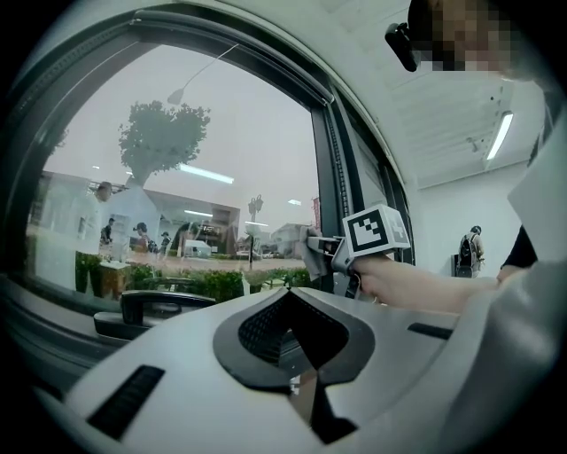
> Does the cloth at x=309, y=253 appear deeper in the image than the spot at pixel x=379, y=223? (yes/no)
Yes
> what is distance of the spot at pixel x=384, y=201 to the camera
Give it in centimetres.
158.4 cm
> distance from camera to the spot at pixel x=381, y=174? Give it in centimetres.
172.1 cm
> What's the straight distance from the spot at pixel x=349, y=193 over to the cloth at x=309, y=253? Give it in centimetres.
19.2 cm
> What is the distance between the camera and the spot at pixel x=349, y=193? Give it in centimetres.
33.1 cm
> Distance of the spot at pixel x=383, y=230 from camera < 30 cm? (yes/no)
Yes
